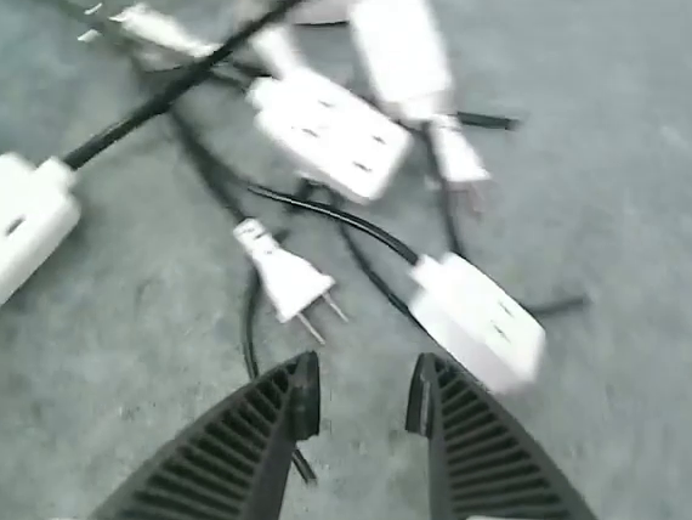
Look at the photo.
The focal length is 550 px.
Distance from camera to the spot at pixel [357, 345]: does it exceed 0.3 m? No
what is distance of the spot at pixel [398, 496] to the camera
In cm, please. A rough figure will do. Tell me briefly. The range from the camera to the spot at pixel [398, 496] is 21 cm.
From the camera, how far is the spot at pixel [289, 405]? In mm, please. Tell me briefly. The distance from the camera to the spot at pixel [289, 405] is 110 mm.
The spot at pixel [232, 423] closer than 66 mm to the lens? No
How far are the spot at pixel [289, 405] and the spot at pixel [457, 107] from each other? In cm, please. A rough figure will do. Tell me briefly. Going straight from the spot at pixel [289, 405] to the spot at pixel [457, 107] covers 18 cm.
